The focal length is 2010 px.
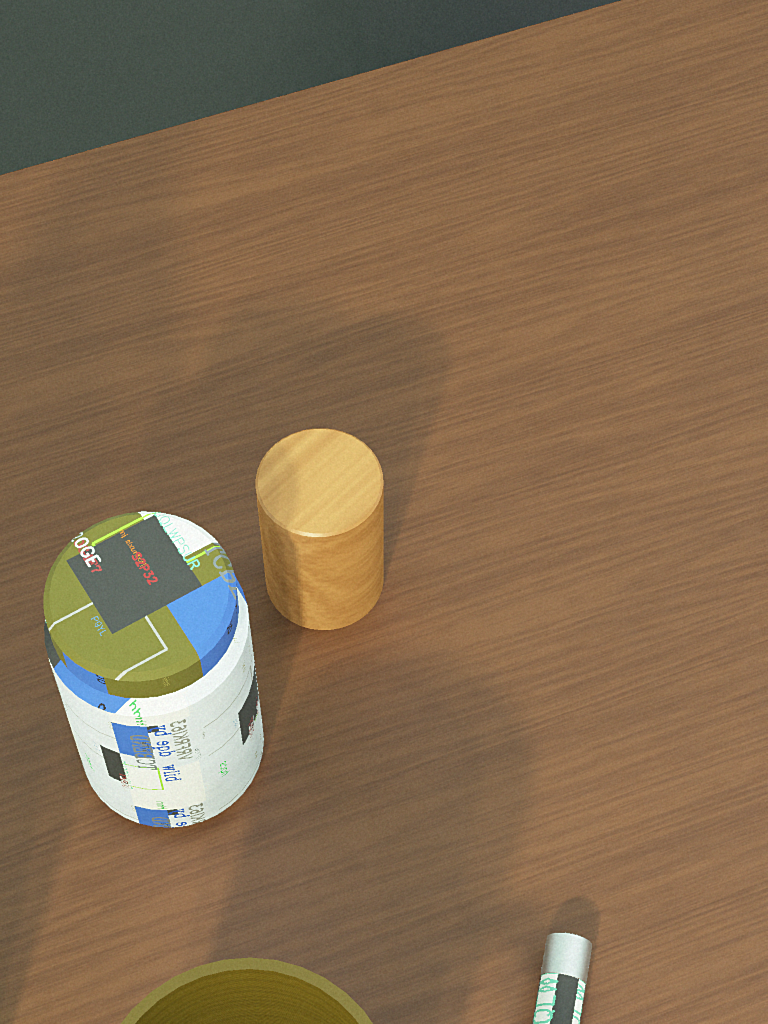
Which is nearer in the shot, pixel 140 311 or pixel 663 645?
pixel 663 645

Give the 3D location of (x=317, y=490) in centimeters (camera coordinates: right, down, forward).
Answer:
(-2.1, -0.7, 64.4)

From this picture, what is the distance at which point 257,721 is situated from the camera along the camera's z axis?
63.9 cm

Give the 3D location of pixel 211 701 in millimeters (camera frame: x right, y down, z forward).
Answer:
(-50, 55, 585)

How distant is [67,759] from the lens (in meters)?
0.668

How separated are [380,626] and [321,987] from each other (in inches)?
7.76

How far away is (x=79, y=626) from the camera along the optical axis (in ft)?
1.866

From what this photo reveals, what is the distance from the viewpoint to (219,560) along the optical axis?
1.902ft

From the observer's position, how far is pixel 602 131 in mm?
807

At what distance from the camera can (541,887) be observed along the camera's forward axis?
0.645m

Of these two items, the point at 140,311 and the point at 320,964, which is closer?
the point at 320,964

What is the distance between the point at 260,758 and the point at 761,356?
0.245 metres

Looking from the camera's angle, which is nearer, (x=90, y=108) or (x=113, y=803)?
(x=113, y=803)

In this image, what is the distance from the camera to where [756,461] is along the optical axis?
2.384 ft

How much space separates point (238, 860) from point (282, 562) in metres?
0.097

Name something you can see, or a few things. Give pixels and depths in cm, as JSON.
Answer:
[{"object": "cylinder", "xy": [321, 527], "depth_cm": 63.7}, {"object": "battery", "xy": [562, 979], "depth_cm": 61.5}]

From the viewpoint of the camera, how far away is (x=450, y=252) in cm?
77.5

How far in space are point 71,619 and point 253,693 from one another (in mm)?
74
